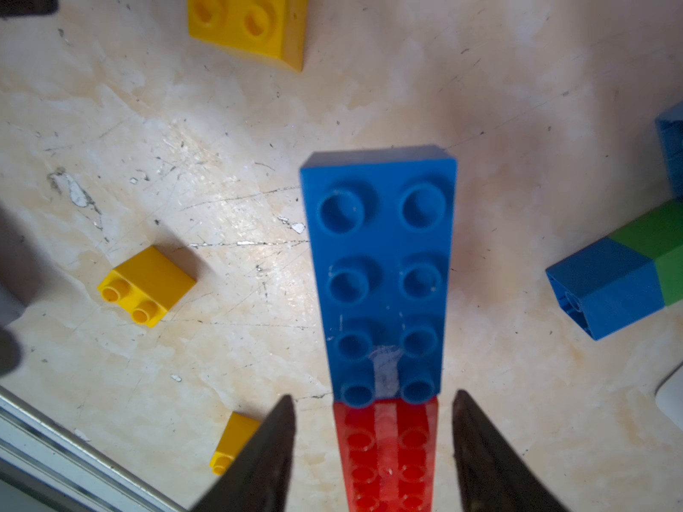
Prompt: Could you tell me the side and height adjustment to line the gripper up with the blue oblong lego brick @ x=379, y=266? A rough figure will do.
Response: Right 2 mm, then up 56 mm

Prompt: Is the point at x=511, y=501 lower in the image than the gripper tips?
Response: Yes

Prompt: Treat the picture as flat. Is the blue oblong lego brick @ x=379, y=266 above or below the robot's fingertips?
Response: Above

